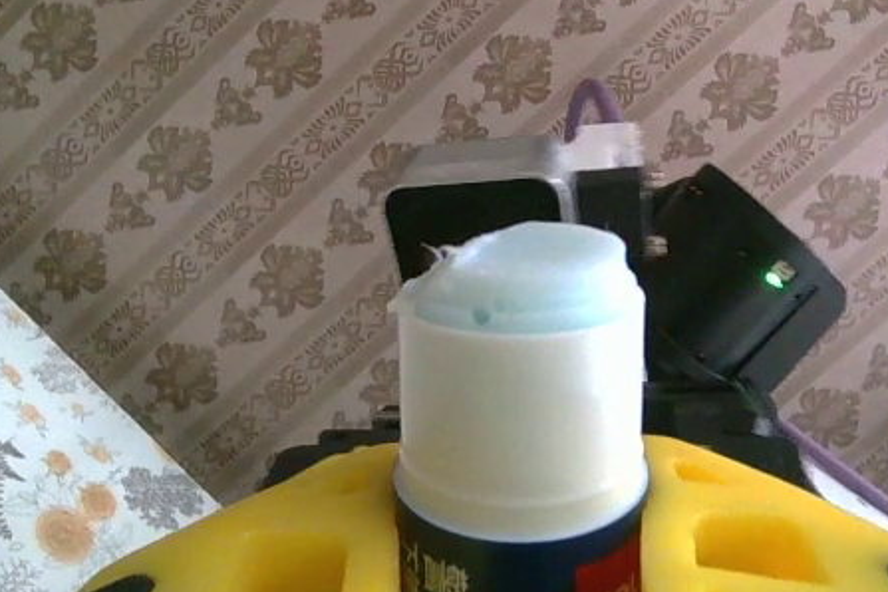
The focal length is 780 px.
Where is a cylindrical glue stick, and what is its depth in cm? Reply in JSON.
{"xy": [521, 471], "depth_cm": 6.4}
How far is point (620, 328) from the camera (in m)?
0.066
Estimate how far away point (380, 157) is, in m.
0.671
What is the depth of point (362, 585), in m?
0.063
